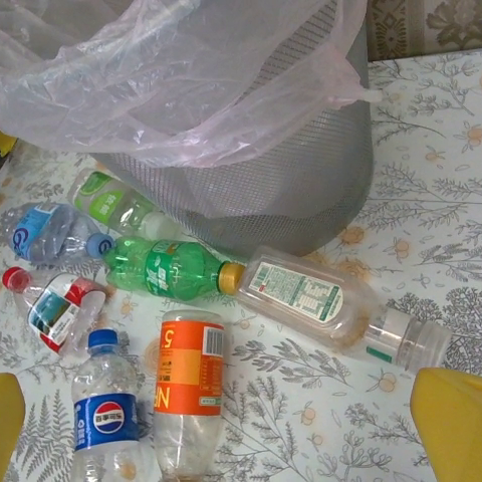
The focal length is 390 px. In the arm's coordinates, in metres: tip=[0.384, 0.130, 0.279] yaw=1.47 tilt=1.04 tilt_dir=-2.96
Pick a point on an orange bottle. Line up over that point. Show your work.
Orange bottle: pixel (191, 386)
Spot straight below the gripper: (364, 446)
Offset right in the image ≈ -0.119 m
Offset up in the image ≈ 0.046 m
Image right, in the arm's axes = (cos(yaw), sin(yaw)) = (cos(1.47), sin(1.47)) = (0.101, 0.995)
Image up, in the arm's axes = (-sin(yaw), cos(yaw)) = (-0.995, 0.101)
Move = offset right × image right + offset up × image up = -0.119 × (0.101, 0.995) + 0.046 × (-0.995, 0.101) = (-0.058, -0.114) m
Goal = tip + move = (0.384, 0.130) + (-0.058, -0.114) = (0.326, 0.016) m
Distance to move = √((-0.058)² + (-0.114)²) = 0.128 m
Lined up before the move (within 0.02 m)? 0.128 ≥ 0.02, so no
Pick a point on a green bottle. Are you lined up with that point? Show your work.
Green bottle: pixel (165, 269)
Spot straight below the gripper: (364, 446)
Offset right in the image ≈ -0.145 m
Offset up in the image ≈ 0.155 m
Image right, in the arm's axes = (cos(yaw), sin(yaw)) = (cos(1.47), sin(1.47)) = (0.101, 0.995)
Image up, in the arm's axes = (-sin(yaw), cos(yaw)) = (-0.995, 0.101)
Move = offset right × image right + offset up × image up = -0.145 × (0.101, 0.995) + 0.155 × (-0.995, 0.101) = (-0.169, -0.129) m
Goal = tip + move = (0.384, 0.130) + (-0.169, -0.129) = (0.215, 0.001) m
Distance to move = √((-0.169)² + (-0.129)²) = 0.213 m
Lined up (within 0.02 m)? 0.213 ≥ 0.02, so no
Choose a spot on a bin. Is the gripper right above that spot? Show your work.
Bin: pixel (290, 192)
Spot straight below the gripper: (364, 446)
Offset right in the image ≈ -0.004 m
Offset up in the image ≈ 0.158 m
Image right, in the arm's axes = (cos(yaw), sin(yaw)) = (cos(1.47), sin(1.47)) = (0.101, 0.995)
Image up, in the arm's axes = (-sin(yaw), cos(yaw)) = (-0.995, 0.101)
Move = offset right × image right + offset up × image up = -0.004 × (0.101, 0.995) + 0.158 × (-0.995, 0.101) = (-0.158, 0.012) m
Goal = tip + move = (0.384, 0.130) + (-0.158, 0.012) = (0.226, 0.142) m
Distance to move = √((-0.158)² + 0.012²) = 0.158 m
Lined up (within 0.02 m)? 0.158 ≥ 0.02, so no
